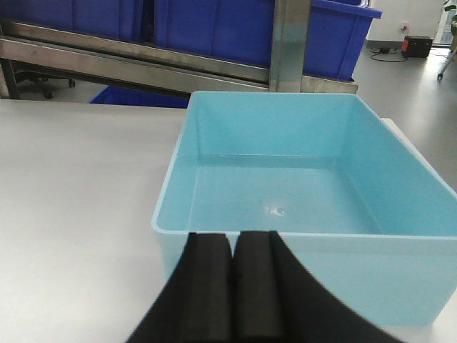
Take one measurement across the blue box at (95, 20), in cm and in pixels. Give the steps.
Physical size ≈ 25.5 cm
Edges: (18, 20), (151, 20)
Size in the image = 151 - 18 = 133 px
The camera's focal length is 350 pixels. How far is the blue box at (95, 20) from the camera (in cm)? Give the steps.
Distance from the camera = focal length × physical size / size in the image = 350 × 25.5 / 133 = 67.1 cm
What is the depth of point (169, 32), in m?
0.729
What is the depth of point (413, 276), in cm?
26.0
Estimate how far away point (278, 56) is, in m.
0.628
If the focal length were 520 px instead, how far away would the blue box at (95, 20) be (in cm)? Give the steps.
Distance from the camera = focal length × physical size / size in the image = 520 × 25.5 / 133 = 99.7 cm
